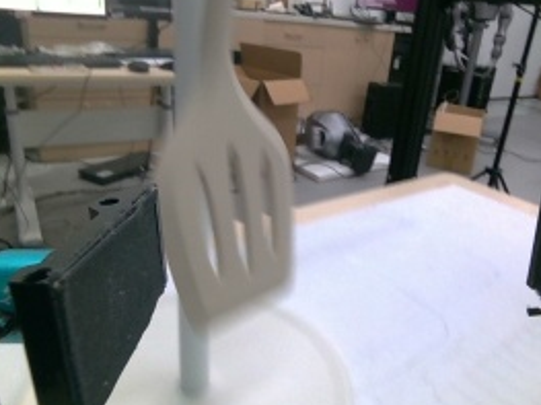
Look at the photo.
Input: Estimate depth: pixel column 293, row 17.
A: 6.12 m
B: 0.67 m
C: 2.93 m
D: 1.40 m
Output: C
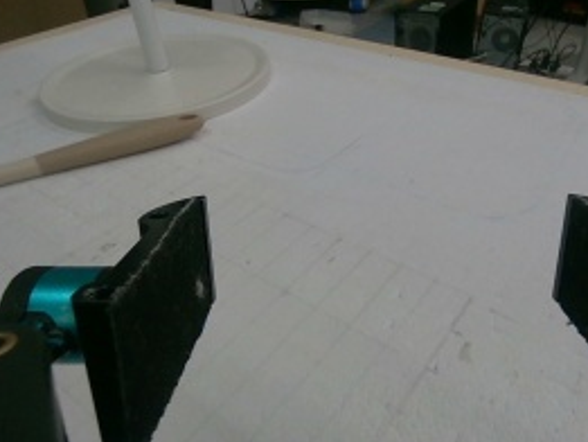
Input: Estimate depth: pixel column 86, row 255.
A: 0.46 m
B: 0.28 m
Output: B
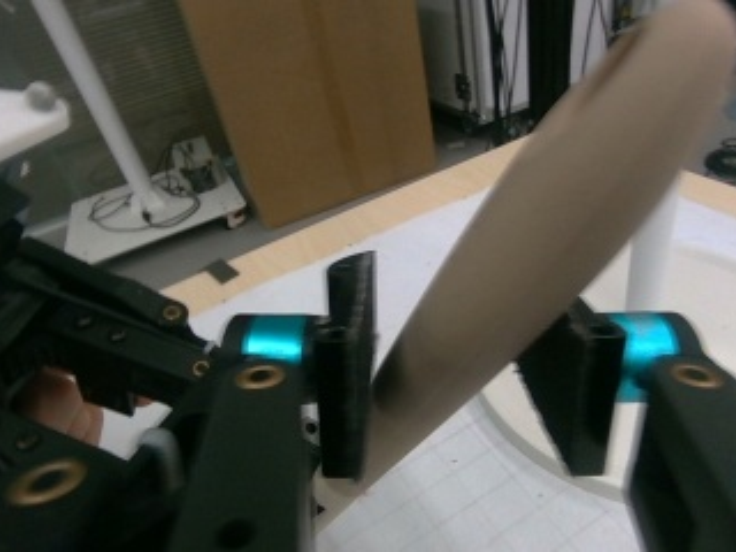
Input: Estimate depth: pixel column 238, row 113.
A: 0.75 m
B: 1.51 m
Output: B
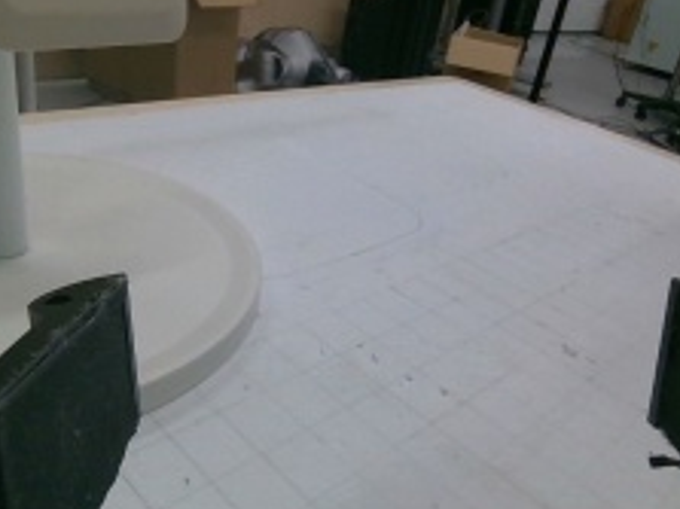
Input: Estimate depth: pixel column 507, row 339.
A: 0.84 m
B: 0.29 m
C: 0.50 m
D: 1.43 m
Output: B
